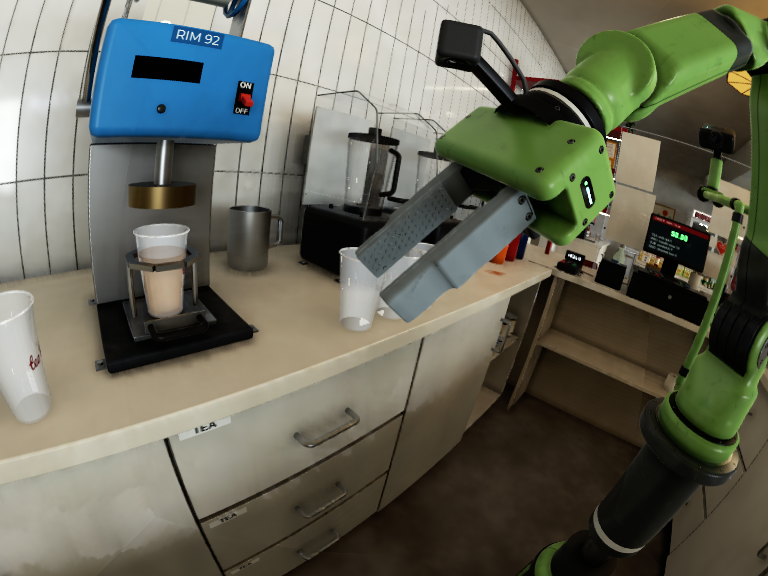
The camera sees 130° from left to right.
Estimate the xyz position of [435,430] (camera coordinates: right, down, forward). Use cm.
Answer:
(17.1, 47.4, 104.9)

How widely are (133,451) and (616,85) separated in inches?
22.92

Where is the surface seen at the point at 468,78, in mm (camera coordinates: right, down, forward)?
(445, -1104, 1511)

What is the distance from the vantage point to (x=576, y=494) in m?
1.19

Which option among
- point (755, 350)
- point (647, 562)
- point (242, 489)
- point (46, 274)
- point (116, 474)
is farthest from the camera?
point (647, 562)

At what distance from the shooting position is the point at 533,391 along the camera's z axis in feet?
6.40

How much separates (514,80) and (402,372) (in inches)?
80.53

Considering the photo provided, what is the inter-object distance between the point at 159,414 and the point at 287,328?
0.28 meters

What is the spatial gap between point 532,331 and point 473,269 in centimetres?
196.3

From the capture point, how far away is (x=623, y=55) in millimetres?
149

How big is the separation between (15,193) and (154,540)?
787mm

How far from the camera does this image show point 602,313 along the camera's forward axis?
5.285ft

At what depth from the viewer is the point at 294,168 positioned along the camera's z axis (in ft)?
3.33

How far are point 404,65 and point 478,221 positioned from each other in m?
1.34

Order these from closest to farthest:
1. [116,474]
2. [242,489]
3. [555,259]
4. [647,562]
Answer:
[116,474]
[242,489]
[647,562]
[555,259]

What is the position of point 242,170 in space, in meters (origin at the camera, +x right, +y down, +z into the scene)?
(-0.411, -0.341, 0.885)

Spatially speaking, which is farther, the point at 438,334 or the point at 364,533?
the point at 364,533

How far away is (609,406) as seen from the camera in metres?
1.61

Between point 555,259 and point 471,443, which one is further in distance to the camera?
point 555,259

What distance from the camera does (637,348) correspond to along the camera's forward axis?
1.48 m

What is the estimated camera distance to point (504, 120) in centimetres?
17.8

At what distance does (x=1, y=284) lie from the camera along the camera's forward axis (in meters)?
0.43

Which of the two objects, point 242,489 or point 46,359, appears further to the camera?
point 242,489
